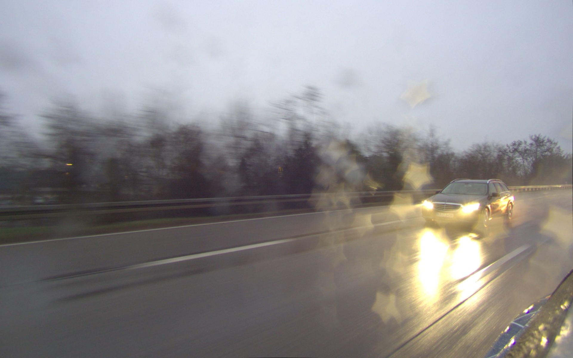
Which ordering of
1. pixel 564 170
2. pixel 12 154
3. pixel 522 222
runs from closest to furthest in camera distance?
pixel 522 222, pixel 12 154, pixel 564 170

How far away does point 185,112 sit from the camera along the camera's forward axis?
1312 centimetres

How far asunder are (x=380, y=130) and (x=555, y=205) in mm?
13030

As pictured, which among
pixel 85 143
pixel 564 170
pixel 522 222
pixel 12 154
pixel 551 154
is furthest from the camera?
pixel 564 170

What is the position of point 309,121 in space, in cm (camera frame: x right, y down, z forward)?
(152, -297, 1700)

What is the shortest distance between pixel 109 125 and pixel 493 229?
13957mm

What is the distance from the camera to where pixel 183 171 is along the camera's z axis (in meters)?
12.1

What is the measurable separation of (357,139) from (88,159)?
19289 millimetres

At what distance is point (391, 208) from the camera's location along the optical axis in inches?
572

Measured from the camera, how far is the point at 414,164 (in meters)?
29.7

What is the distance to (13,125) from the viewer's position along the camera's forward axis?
2148cm

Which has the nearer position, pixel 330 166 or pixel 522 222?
pixel 522 222

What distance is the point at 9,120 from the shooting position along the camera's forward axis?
21901mm

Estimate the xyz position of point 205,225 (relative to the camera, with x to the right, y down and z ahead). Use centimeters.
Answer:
(-238, 146, 909)

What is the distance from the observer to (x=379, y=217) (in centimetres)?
1094

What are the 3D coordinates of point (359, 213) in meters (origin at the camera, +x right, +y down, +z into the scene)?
(3.18, 1.50, 12.22)

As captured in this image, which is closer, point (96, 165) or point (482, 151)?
point (96, 165)

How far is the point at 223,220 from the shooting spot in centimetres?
1018

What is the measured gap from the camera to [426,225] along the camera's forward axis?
927cm

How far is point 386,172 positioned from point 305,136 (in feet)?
27.5

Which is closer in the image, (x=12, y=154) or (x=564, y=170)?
(x=12, y=154)

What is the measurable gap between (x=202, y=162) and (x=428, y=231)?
911 cm

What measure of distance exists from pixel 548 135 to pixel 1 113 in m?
76.9
